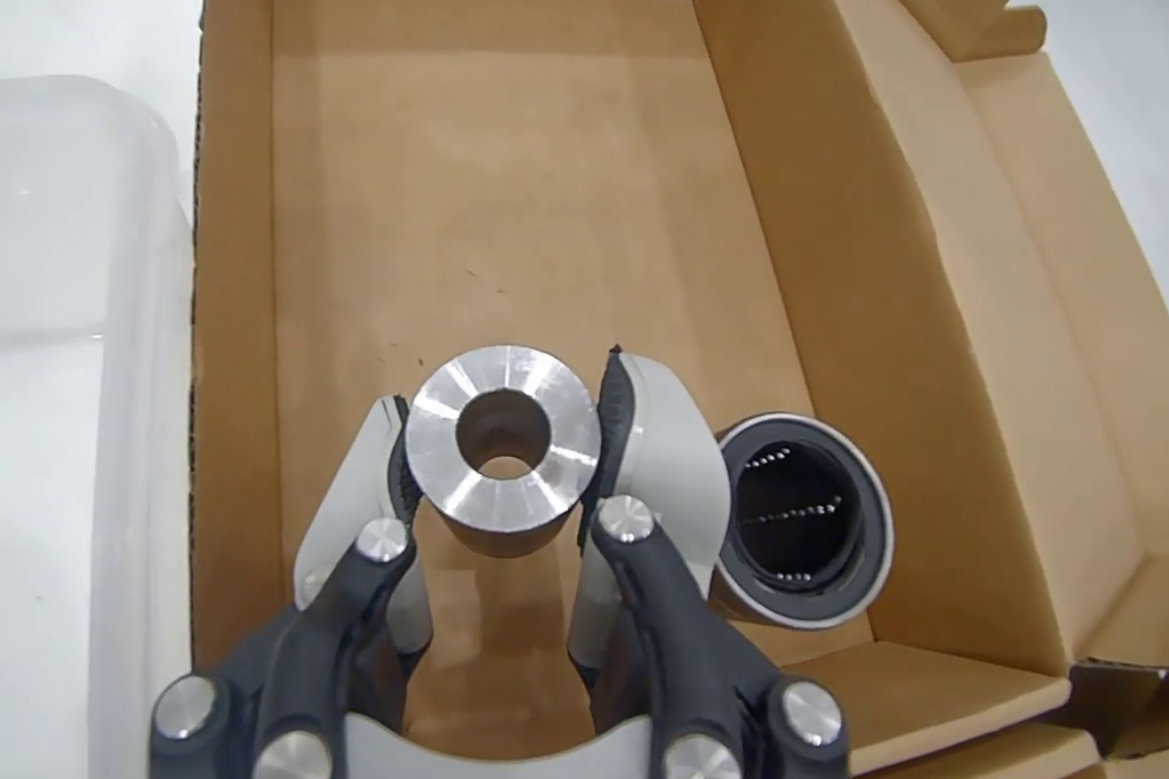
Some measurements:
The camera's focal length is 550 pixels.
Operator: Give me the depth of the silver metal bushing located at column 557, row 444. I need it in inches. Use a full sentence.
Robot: Relative to the camera, the silver metal bushing located at column 557, row 444 sits at a depth of 4.2 in.
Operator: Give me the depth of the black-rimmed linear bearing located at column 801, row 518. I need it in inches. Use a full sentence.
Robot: Relative to the camera, the black-rimmed linear bearing located at column 801, row 518 sits at a depth of 5.5 in.
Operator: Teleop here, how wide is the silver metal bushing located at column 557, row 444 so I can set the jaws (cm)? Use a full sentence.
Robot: The real-world width of the silver metal bushing located at column 557, row 444 is close to 3.8 cm.
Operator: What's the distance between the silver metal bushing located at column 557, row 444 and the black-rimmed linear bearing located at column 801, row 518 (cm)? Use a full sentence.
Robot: The distance of the silver metal bushing located at column 557, row 444 from the black-rimmed linear bearing located at column 801, row 518 is about 7.8 cm.
